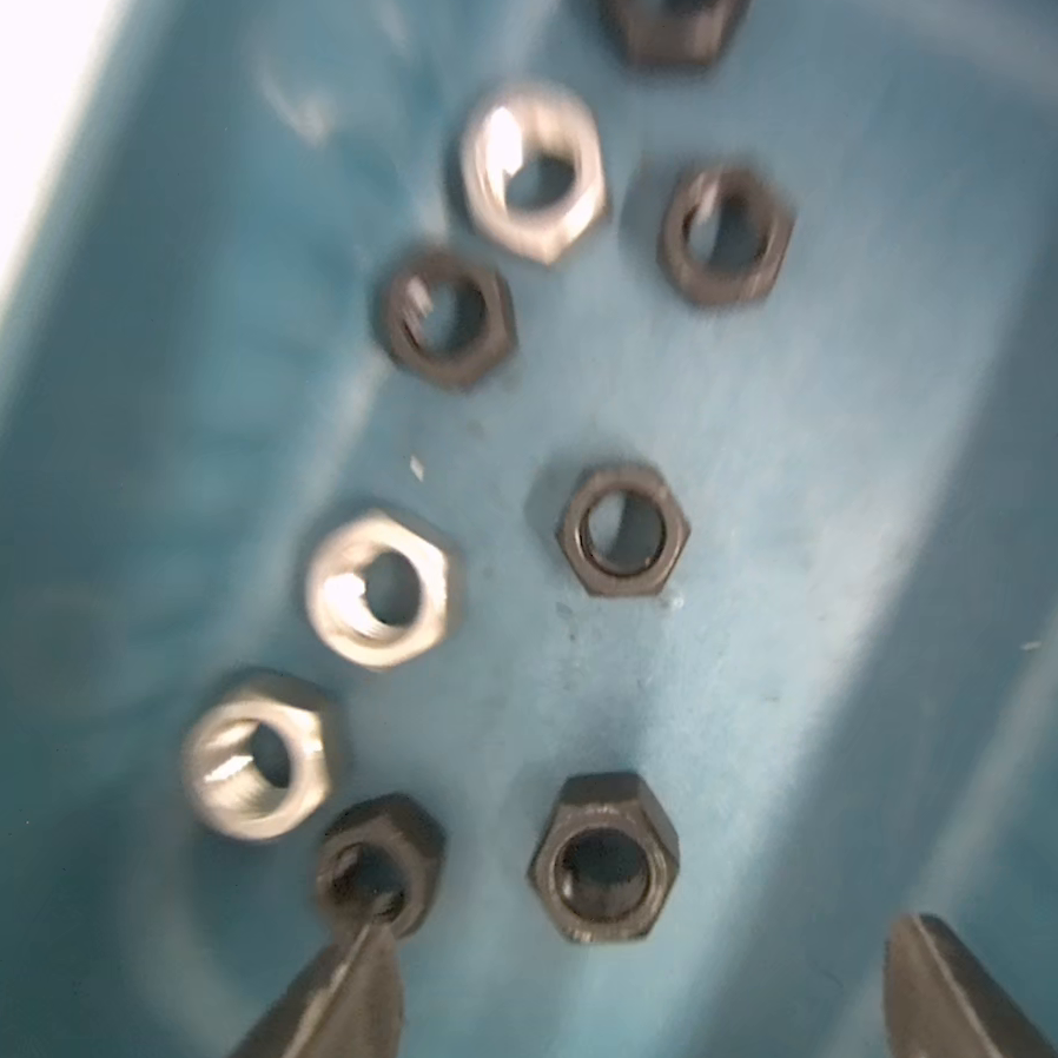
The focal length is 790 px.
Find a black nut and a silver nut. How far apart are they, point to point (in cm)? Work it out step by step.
Black nut: pixel (607, 864), depth ≈ 14.4 cm
Silver nut: pixel (536, 123), depth ≈ 13.5 cm
Offset in the image plane ≈ 12.2 cm
Depth offset = 14.4 − 13.5 = 0.9 cm
Total distance = √(offset in the image plane² + depth offset²) = √(12.2² + 0.9²) = 12.2 cm
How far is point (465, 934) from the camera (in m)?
0.15
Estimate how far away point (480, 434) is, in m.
0.14
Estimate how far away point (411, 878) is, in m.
0.14
